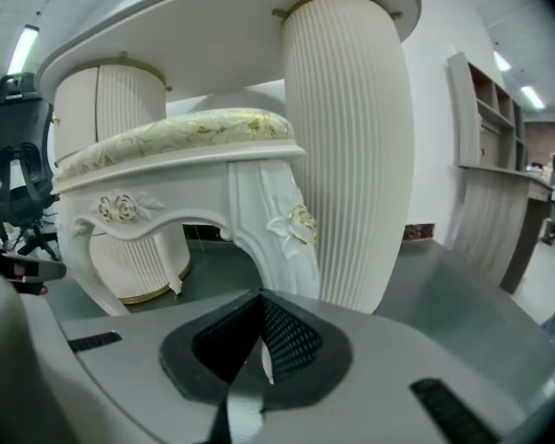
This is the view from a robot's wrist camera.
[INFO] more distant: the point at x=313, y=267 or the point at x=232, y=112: The point at x=313, y=267.
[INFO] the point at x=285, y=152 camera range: 11 cm.
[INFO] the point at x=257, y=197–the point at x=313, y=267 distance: 8 cm.
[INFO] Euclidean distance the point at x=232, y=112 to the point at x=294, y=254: 12 cm.
